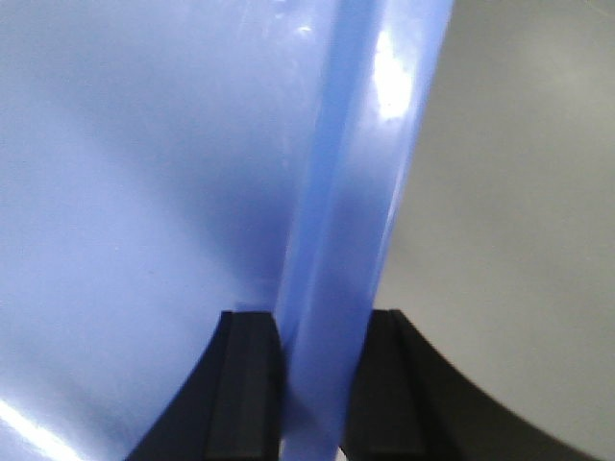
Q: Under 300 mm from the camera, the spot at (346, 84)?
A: yes
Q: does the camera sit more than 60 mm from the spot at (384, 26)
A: yes
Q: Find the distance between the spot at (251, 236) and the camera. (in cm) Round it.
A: Roughly 14 cm.
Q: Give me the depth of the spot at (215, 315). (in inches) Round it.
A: Depth: 6 in.
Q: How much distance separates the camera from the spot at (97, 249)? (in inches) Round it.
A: I'd estimate 6 in.
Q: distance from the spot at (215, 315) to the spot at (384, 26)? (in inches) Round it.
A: Straight line: 4 in.
